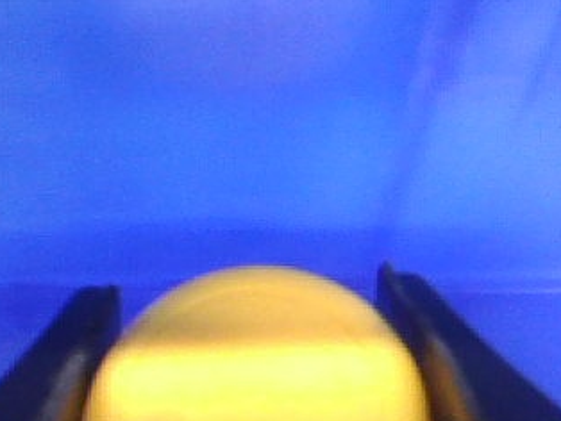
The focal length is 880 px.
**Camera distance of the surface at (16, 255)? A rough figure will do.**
160 mm.

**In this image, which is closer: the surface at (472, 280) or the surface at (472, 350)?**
The surface at (472, 350).

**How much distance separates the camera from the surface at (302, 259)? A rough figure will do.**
164 mm.

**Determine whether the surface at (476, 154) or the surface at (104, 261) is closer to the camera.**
The surface at (476, 154).

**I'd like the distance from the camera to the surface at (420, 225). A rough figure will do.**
146 mm.

